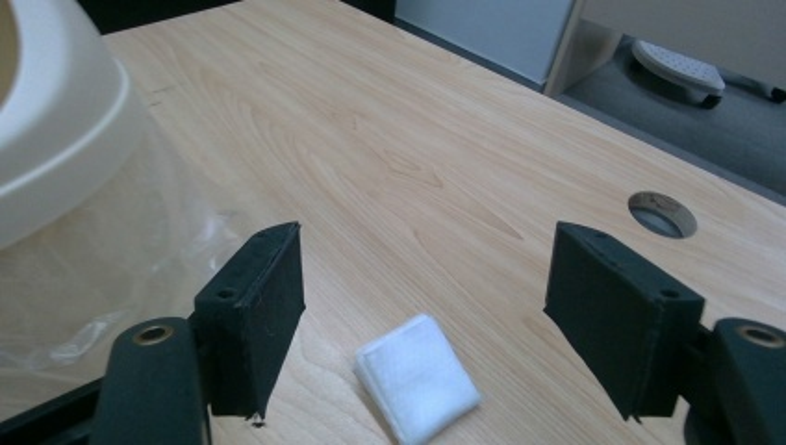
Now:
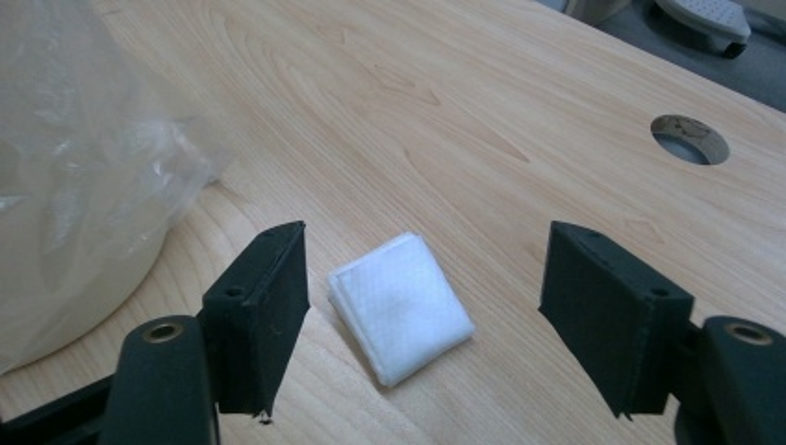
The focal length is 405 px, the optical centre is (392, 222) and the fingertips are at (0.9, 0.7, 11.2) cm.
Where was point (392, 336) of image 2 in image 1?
[411, 406]
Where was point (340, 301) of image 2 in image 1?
[366, 376]
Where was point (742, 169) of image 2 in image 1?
[708, 242]
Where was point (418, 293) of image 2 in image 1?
[431, 368]
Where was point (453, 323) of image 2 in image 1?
[462, 393]
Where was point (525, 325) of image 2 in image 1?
[524, 392]
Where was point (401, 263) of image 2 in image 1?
[417, 342]
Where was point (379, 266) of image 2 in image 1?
[398, 344]
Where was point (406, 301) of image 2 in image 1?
[422, 375]
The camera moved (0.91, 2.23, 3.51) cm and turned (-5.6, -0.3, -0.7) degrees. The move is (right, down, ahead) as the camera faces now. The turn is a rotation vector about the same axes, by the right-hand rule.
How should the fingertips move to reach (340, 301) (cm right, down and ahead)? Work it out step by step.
Same point in image 1: (366, 376)
Lens distortion: small
Corrected for the turn = (366, 376) rotated by (5.6, 0.3, 0.7) degrees = (367, 332)
Parallax in y = 332 − 301 = 31 px
Pixels from centre = 332 − 222 = 110 px
Depth = (focal length × move down − pixels from centre × move ahead) ÷ parallax = (405 × 2.23 − 110 × 3.51) ÷ 31 = (903.15 − 386.1) ÷ 31 = 517.05 ÷ 31 = 16.7 cm
Right of the camera = (x − centre x) × depth ÷ focal length = (340 − 392) × 16.7 ÷ 405 = -2.1 cm
Down from the camera = (y − centre y) × depth ÷ focal length = (301 − 222) × 16.7 ÷ 405 = 3.3 cm
Offset = (right, down, depth) − fingertips = (-2.1, 3.3, 16.7) − (0.9, 0.7, 11.2) = (-3.0, 2.6, 5.5) cm
Between the fingers? no
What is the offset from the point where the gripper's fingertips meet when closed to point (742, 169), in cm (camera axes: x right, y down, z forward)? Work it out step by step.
Same point in image 1: (708, 242)
Lens distortion: small
Corrected for the turn = (708, 242) rotated by (5.6, 0.3, 0.7) degrees = (711, 206)
Parallax in y = 206 − 169 = 37 px
Pixels from centre = 206 − 222 = -16 px
Depth = (focal length × move down − pixels from centre × move ahead) ÷ parallax = (405 × 2.23 − (-16) × 3.51) ÷ 37 = (903.15 − (-56.16)) ÷ 37 = 959.31 ÷ 37 = 25.9 cm
Right of the camera ≈ 22.7 cm
Down from the camera ≈ -3.4 cm
Offset = (right, down, depth) − fingertips = (22.7, -3.4, 25.9) − (0.9, 0.7, 11.2) = (21.8, -4.1, 14.7) cm
Between the fingers? no
